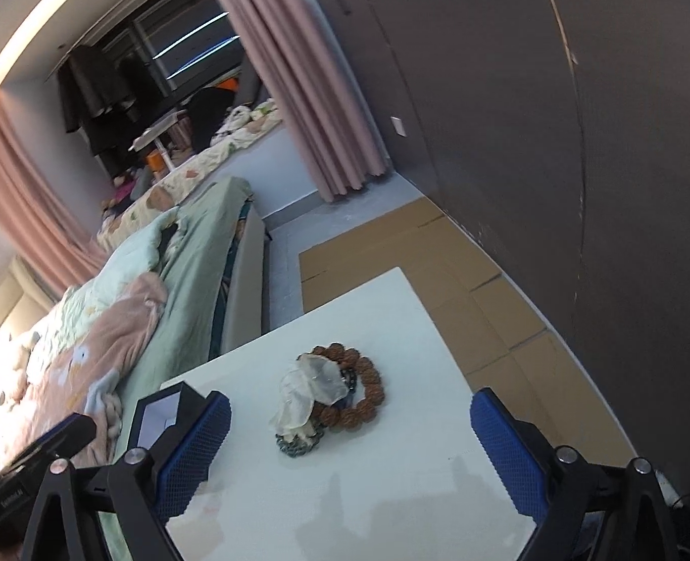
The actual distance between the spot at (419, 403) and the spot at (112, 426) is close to 21.5 in.
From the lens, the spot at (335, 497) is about 8.9 in away.
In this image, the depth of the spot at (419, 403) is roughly 10.3 in.
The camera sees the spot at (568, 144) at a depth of 15.2 in.
